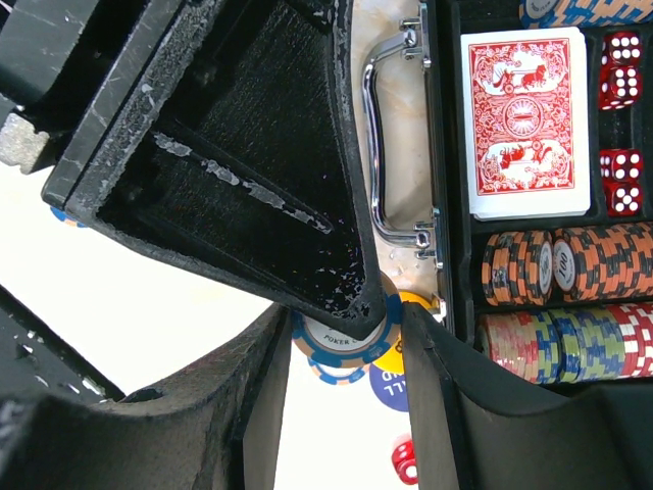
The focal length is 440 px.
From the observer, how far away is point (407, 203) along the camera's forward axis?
259 mm

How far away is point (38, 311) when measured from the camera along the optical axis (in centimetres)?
28.1

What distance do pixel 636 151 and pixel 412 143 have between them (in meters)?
0.12

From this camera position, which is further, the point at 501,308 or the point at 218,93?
the point at 501,308

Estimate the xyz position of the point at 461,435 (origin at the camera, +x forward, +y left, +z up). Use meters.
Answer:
(0.063, -0.020, -0.028)

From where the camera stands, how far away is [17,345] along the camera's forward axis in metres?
0.28

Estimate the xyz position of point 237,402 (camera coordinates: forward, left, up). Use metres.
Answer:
(0.076, 0.015, -0.027)

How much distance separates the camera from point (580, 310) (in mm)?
225

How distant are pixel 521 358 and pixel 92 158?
0.677 feet

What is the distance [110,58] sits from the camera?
0.293 feet

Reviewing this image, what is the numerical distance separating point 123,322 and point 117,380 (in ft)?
0.12

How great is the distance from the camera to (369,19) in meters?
0.25

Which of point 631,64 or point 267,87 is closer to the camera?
point 267,87

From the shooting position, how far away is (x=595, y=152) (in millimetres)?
229

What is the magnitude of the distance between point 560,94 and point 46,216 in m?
0.30

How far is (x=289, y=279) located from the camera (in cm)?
11.6

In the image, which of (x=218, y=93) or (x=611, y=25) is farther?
(x=611, y=25)
